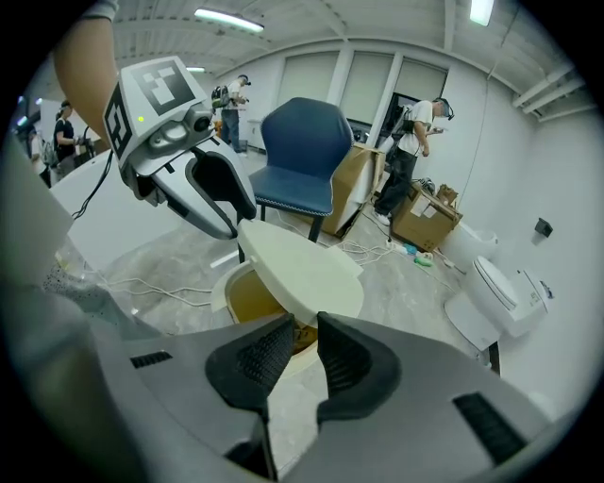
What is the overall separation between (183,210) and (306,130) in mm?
769

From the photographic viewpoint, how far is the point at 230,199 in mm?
175

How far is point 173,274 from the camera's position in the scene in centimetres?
61.0

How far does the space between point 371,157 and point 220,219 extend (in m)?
0.871

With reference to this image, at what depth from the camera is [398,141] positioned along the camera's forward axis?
1.191 m

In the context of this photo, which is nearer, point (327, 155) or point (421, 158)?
point (327, 155)

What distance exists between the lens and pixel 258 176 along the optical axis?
60.0 centimetres

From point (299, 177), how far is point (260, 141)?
336.7cm

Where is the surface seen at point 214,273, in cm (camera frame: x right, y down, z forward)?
(-49.2, 16.0, 69.3)

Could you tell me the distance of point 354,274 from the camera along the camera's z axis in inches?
12.82

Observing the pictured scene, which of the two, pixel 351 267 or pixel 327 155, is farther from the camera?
pixel 327 155

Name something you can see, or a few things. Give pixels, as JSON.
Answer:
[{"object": "trash bin", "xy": [247, 301]}]

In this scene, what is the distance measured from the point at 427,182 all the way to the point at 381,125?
67.64 inches

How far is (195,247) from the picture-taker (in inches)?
30.44

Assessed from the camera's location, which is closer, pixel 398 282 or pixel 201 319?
pixel 201 319

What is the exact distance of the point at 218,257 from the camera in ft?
2.530

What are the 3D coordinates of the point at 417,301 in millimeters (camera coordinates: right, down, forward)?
(801, 413, 824)

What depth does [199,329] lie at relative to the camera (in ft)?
1.571
